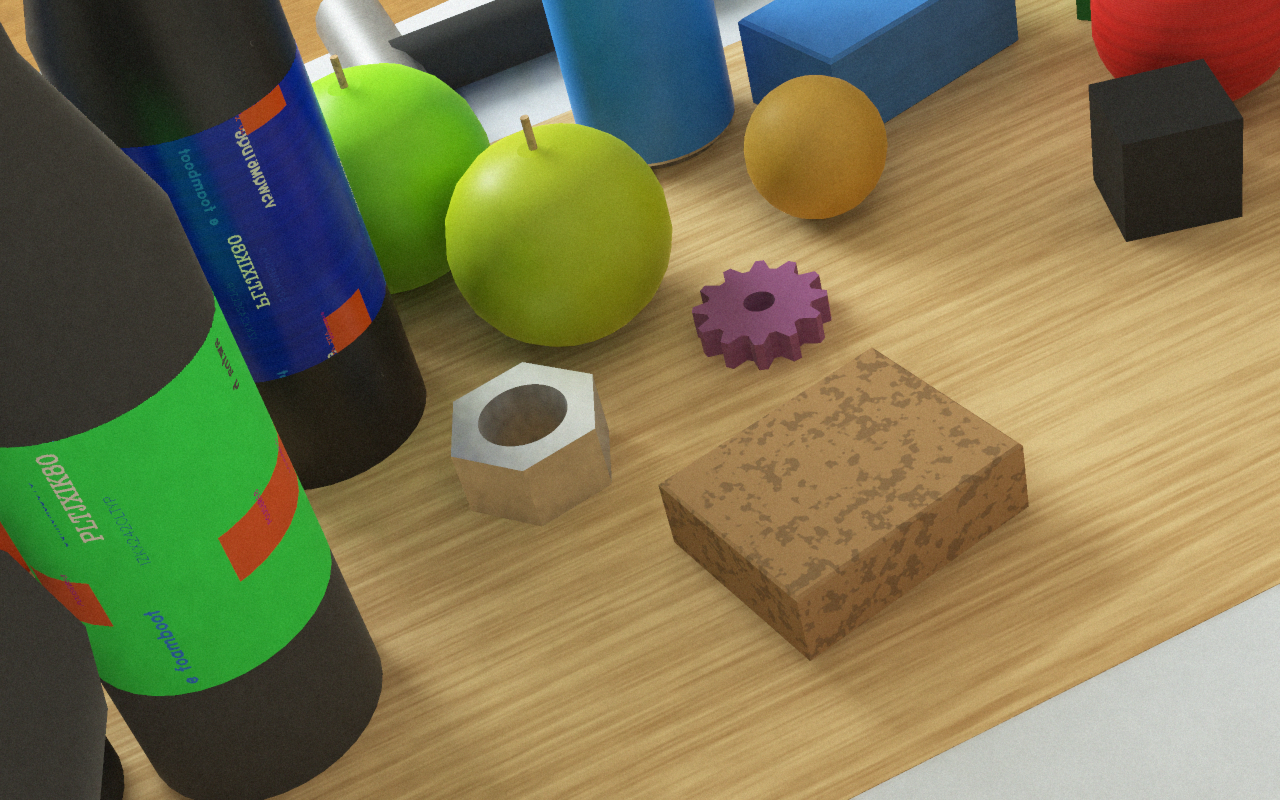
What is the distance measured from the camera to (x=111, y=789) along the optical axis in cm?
41.8

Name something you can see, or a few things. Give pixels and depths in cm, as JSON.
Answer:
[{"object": "ball", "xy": [815, 147], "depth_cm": 51.1}, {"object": "nut", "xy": [540, 465], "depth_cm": 45.3}]

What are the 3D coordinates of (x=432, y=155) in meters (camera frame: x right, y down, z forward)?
(-0.061, -0.071, 0.519)

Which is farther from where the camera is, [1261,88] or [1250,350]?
[1261,88]

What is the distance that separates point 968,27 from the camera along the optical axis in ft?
1.887

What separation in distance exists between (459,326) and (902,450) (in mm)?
167

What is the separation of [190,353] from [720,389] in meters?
0.179

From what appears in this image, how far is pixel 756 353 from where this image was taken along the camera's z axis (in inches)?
19.27

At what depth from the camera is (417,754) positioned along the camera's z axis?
415 mm

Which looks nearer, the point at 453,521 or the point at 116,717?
the point at 116,717

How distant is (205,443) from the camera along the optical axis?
0.359m

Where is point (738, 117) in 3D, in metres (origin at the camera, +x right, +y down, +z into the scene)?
(0.033, -0.095, 0.595)

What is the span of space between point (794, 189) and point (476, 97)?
16.9 cm

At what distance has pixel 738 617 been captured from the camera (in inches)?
16.77

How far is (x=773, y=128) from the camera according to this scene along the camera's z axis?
51.6 cm

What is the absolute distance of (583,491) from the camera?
46.6cm

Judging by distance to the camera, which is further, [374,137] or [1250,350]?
[374,137]

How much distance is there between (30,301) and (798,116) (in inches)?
9.98
